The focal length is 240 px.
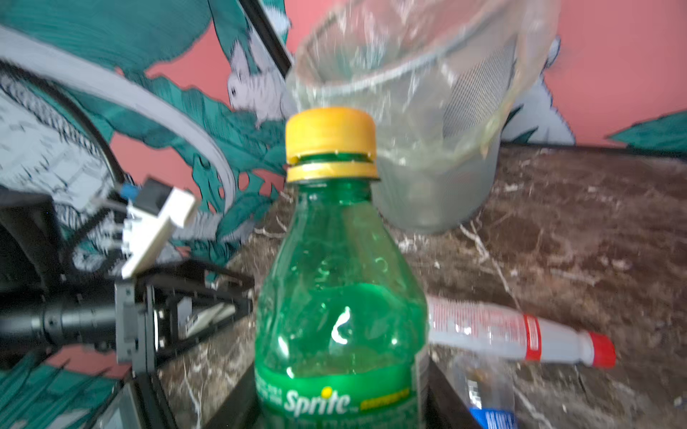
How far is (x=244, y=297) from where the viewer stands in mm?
222

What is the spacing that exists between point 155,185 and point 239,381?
22.3 centimetres

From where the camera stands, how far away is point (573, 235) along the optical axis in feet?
1.078

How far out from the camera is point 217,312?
21.8 cm

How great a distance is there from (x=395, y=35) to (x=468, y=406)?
43.7 cm

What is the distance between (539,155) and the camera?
411 mm

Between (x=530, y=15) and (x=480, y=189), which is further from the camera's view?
(x=480, y=189)

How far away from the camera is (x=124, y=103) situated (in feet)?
1.458

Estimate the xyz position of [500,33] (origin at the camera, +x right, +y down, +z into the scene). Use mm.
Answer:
(125, -138, 187)

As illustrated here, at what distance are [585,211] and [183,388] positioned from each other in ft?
2.413

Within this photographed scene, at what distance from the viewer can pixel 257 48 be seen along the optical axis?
0.600 metres

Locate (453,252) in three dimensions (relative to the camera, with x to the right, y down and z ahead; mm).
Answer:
(182, 46, 385)

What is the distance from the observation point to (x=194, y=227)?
586 mm

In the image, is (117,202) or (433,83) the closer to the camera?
(433,83)

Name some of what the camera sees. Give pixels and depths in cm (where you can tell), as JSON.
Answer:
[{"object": "green plastic bottle", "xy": [338, 297]}, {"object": "bin", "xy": [428, 111], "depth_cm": 21.4}, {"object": "red cap", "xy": [603, 350], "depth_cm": 24.1}]

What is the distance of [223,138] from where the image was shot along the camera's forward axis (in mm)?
587

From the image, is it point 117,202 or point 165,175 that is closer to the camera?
point 117,202

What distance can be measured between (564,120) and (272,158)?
648 millimetres
